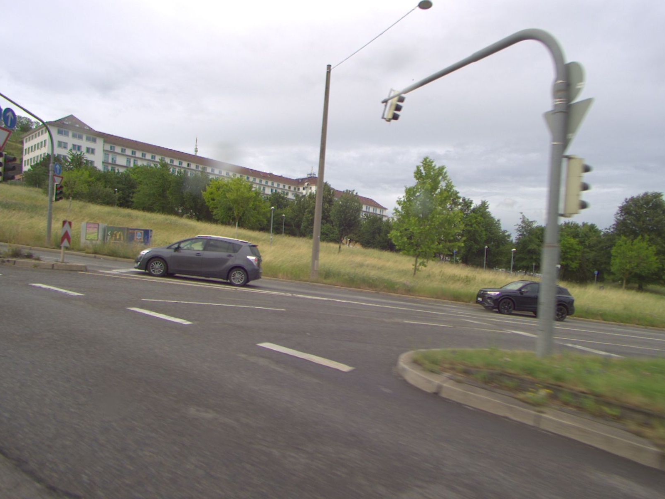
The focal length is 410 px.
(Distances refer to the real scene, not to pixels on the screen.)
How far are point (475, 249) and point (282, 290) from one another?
51676mm

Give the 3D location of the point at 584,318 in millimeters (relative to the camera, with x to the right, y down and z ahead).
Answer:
(13768, 3608, 21808)

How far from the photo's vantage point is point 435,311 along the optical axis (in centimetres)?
1525

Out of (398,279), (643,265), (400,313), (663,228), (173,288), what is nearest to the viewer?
(173,288)

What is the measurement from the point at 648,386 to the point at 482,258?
62702 mm

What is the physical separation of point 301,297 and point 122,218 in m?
36.9

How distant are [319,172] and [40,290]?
14.8 m

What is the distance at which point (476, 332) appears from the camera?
992cm

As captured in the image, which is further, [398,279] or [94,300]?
[398,279]

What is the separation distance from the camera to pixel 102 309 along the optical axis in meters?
7.17

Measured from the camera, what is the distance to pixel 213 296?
35.5 feet

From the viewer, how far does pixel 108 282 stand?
1105 cm

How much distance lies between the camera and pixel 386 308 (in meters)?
13.5

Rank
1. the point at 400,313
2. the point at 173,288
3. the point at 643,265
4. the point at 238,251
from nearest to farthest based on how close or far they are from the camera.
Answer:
the point at 173,288, the point at 400,313, the point at 238,251, the point at 643,265

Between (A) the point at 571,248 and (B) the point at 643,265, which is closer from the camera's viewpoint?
(B) the point at 643,265

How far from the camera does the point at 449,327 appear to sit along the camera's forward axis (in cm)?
1040

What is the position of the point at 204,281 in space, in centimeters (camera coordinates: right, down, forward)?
(-471, 114, 1528)

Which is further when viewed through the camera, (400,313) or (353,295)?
(353,295)

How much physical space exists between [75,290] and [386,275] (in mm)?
18526

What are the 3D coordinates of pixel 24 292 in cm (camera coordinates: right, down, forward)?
(-594, 80, 810)

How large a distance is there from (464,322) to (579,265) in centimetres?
6781

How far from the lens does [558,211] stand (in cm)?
592

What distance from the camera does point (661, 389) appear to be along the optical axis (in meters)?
4.46
